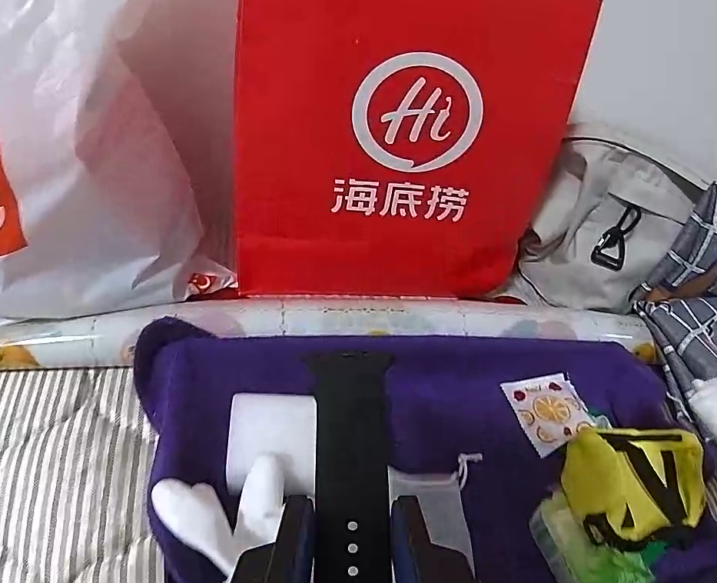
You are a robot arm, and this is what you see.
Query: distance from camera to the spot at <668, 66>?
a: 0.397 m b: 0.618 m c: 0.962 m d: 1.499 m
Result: a: 0.397 m
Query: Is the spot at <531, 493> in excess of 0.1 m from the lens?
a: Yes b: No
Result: a: Yes
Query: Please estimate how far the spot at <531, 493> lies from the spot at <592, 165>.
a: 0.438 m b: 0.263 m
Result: b: 0.263 m
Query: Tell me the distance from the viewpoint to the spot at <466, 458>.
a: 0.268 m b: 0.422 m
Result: a: 0.268 m
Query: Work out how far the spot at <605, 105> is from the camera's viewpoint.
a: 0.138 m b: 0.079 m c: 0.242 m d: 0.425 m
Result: d: 0.425 m
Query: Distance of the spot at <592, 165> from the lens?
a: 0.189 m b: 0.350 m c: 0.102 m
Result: b: 0.350 m
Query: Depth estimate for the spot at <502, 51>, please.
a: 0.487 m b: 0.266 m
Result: b: 0.266 m
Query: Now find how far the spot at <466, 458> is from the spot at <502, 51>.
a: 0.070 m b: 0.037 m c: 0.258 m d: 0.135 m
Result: c: 0.258 m
